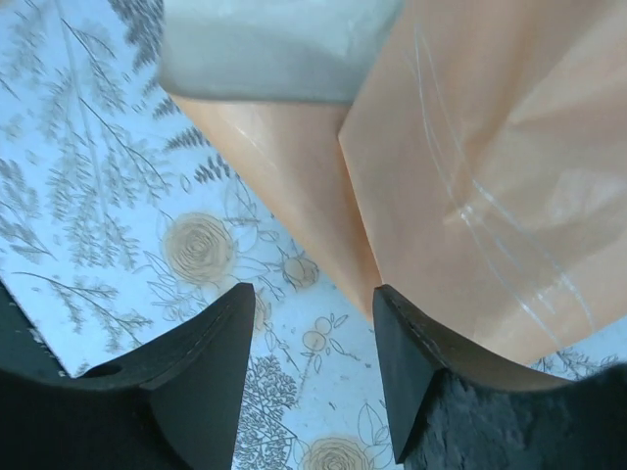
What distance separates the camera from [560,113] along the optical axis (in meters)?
0.187

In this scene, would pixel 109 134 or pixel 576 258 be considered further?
pixel 109 134

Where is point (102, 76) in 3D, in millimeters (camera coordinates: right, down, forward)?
(-110, -83, 221)

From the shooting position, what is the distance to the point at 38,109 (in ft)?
0.748

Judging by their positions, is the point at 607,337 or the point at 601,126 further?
the point at 607,337

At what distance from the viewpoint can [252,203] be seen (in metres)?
0.222

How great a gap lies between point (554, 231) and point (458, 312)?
0.058 meters

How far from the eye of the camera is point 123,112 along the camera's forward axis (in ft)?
0.731

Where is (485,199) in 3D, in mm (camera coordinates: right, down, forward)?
(81, -17, 200)

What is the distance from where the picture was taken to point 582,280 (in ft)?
0.603

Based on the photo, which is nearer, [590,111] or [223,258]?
[590,111]

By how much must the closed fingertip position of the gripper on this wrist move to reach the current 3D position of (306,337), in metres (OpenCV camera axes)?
(-0.004, 0.036, 0.081)

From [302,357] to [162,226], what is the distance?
0.105 metres

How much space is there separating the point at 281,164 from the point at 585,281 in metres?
0.144

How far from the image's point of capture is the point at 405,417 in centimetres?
9.8

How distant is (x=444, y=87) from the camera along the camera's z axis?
19.8cm

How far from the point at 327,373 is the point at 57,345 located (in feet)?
0.526

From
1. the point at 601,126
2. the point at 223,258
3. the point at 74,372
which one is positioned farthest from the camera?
the point at 74,372

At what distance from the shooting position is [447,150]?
7.97 inches

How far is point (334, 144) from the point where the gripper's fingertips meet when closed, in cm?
7.6

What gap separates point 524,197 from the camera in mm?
193

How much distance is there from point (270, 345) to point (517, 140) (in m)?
0.162

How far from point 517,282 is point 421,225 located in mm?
51

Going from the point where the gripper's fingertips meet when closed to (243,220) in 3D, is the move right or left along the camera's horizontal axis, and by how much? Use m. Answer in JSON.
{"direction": "left", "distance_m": 0.037}

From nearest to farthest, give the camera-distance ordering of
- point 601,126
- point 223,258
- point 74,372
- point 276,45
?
1. point 601,126
2. point 276,45
3. point 223,258
4. point 74,372

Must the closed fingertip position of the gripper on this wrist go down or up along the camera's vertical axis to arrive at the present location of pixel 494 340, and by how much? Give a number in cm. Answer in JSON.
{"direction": "down", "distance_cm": 3.1}

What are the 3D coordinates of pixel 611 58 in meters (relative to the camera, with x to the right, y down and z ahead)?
(0.128, -0.076, 0.180)
